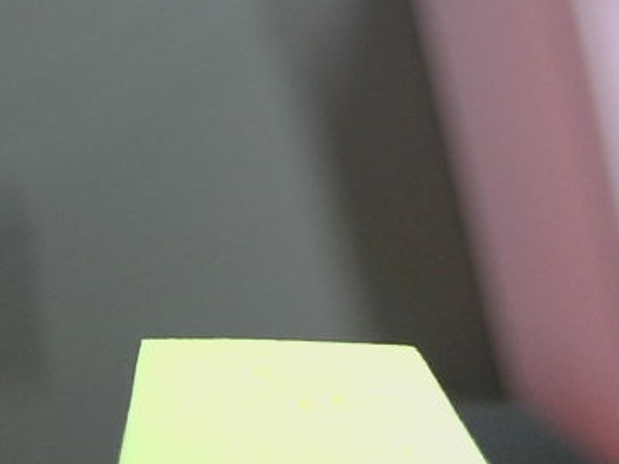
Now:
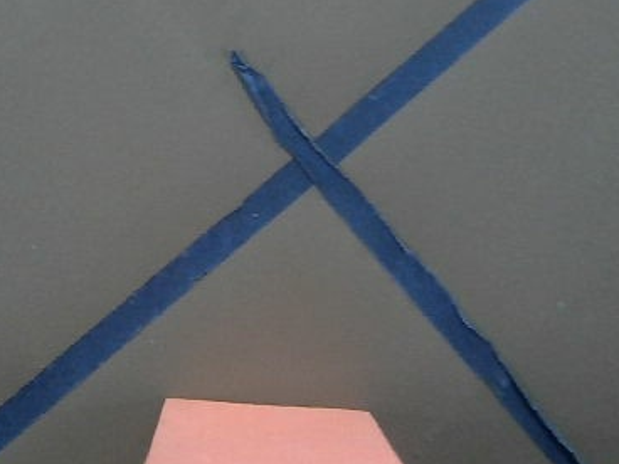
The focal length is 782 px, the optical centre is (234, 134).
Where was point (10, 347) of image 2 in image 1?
out of view
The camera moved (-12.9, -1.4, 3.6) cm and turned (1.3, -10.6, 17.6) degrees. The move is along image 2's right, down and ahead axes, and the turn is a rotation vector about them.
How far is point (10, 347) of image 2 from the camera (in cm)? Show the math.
In image 1: out of view, so can't triangulate
Estimated depth ≈ 22.5 cm
